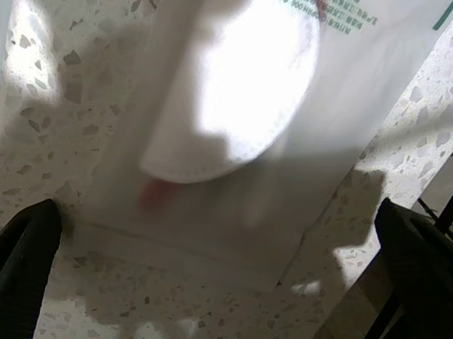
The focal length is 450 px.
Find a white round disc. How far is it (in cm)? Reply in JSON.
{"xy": [237, 89], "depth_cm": 11.4}
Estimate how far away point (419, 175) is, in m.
0.14
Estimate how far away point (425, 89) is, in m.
0.12
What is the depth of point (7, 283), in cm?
9.5
